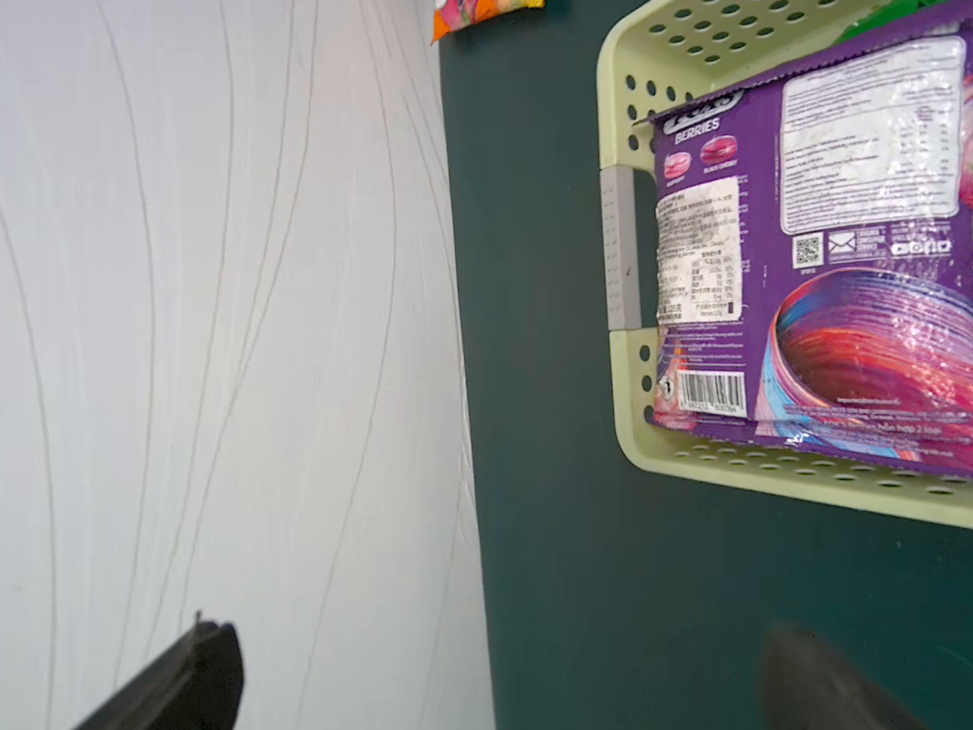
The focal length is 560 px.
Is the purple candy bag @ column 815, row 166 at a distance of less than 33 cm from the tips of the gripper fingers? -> yes
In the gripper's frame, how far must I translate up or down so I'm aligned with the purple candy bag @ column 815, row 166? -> 4.7 cm up
